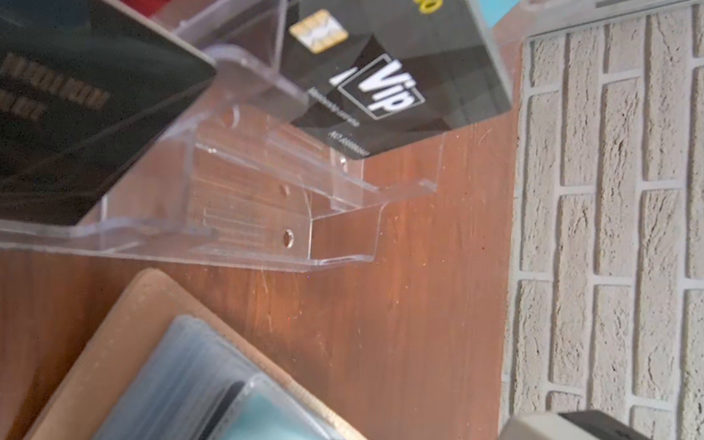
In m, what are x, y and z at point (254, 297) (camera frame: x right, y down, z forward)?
(-0.037, 0.027, 0.155)

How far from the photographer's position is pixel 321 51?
10.2 cm

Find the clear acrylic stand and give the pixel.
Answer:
[267, 226]

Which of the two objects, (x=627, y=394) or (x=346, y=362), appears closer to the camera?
(x=346, y=362)

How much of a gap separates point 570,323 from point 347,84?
675mm

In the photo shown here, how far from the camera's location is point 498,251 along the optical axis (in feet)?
1.99

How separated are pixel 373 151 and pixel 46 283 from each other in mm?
116

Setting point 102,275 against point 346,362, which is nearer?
point 102,275

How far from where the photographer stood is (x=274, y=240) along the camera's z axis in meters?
0.17

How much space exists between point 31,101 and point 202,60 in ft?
0.08

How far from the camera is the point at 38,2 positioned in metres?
0.05

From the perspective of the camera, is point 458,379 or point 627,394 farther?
point 627,394

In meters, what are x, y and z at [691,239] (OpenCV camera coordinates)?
(0.427, 0.029, 0.656)

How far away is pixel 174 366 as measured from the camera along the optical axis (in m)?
0.10

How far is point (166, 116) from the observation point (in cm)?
7.2

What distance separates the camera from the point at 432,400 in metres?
0.36

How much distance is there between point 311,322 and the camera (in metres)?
0.19

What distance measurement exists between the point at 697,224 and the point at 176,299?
0.72 m
